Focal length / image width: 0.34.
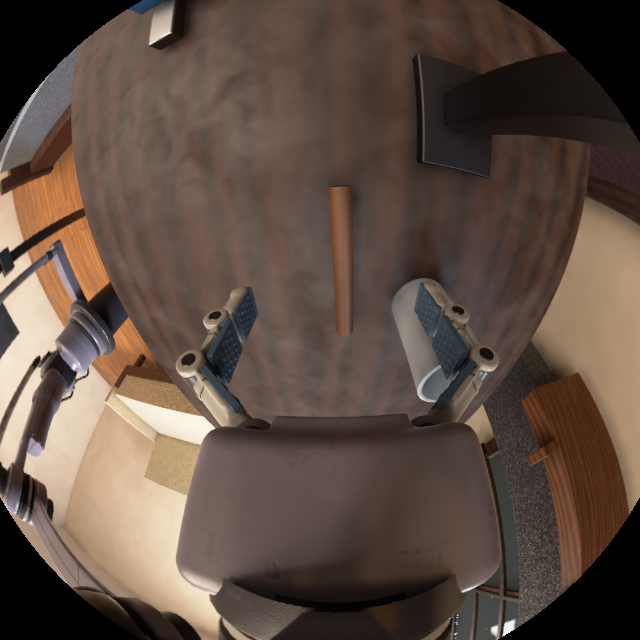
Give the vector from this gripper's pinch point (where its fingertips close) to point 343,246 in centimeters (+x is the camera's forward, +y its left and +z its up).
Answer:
(1.1, -0.6, 3.7)

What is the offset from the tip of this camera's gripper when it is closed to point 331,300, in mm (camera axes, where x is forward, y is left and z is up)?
(60, 0, 3)

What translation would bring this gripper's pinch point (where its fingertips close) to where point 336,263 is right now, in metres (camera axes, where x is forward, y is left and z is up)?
(0.022, -0.002, 0.027)

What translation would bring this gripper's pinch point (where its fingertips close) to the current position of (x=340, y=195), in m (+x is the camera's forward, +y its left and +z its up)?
(-0.012, -0.003, 0.066)

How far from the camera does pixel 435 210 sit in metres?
0.14

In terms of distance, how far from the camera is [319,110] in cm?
10.0

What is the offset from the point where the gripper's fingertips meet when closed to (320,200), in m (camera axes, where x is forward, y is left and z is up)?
(0.004, 0.010, 0.072)

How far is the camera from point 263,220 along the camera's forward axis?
0.503 feet

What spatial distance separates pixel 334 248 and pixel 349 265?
0.02 meters

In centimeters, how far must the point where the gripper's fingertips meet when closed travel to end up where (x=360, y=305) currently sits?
6.8

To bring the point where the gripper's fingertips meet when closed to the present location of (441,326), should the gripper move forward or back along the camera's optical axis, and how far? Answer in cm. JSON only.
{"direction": "back", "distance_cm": 3.7}

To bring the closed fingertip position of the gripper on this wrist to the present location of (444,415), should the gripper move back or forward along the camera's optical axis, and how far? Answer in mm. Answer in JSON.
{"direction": "back", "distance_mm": 72}

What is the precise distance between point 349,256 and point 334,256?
0.01m

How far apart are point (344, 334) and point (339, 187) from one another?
0.416ft

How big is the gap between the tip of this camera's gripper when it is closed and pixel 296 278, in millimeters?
59

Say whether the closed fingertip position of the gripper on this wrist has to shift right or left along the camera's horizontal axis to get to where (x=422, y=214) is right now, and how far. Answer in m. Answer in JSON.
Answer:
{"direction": "right", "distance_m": 0.069}

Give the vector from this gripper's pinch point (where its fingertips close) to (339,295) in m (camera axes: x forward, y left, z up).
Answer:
(0.038, -0.005, 0.005)

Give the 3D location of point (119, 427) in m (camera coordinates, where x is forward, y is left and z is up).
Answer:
(2.153, 3.172, -1.701)

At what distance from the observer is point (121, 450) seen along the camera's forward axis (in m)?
1.87

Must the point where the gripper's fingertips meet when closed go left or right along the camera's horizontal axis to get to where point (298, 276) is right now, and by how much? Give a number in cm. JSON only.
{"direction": "left", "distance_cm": 2.9}
